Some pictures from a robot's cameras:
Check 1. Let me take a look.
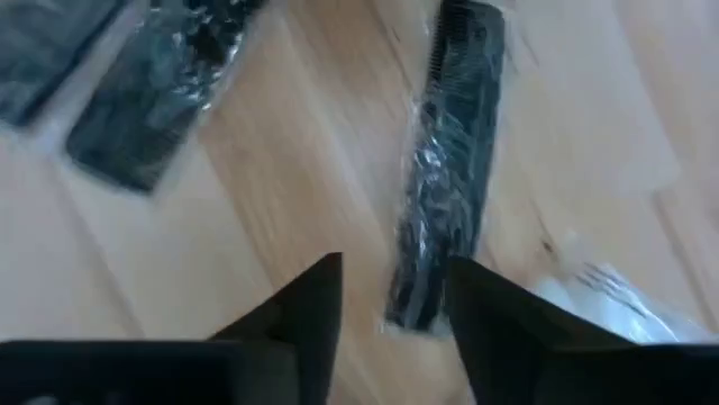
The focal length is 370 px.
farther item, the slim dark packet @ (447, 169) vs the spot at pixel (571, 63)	spot at pixel (571, 63)
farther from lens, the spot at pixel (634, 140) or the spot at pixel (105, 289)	spot at pixel (634, 140)
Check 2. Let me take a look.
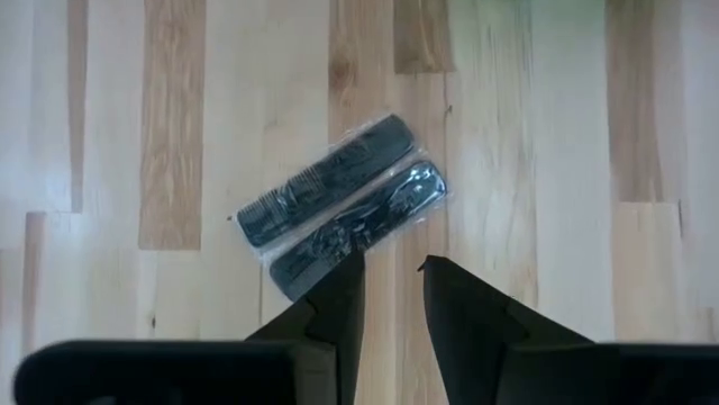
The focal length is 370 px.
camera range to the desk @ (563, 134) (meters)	0.23
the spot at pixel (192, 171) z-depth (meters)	0.25
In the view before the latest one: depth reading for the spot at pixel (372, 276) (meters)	0.13
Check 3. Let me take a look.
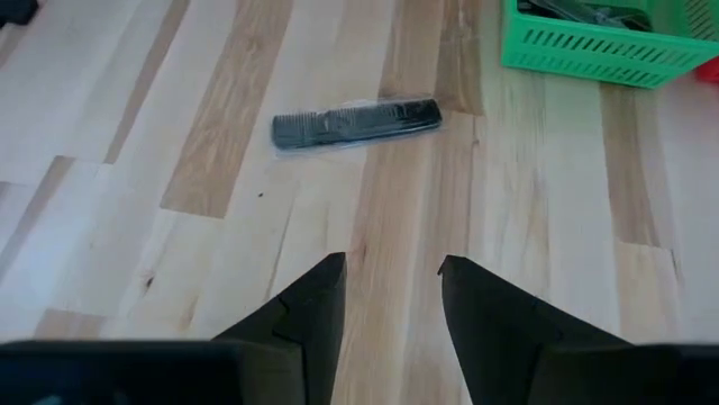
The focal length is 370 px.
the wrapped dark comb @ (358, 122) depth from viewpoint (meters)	0.28
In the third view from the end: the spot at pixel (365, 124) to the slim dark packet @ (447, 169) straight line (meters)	0.03
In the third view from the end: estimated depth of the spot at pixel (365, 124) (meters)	0.13
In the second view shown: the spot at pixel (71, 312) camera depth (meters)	0.25
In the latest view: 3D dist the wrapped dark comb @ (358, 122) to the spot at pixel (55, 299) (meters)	0.23
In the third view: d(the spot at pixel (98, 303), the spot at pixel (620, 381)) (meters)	0.27
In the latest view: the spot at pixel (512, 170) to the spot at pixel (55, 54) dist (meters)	0.37
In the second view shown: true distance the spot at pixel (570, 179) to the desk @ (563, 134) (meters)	0.03
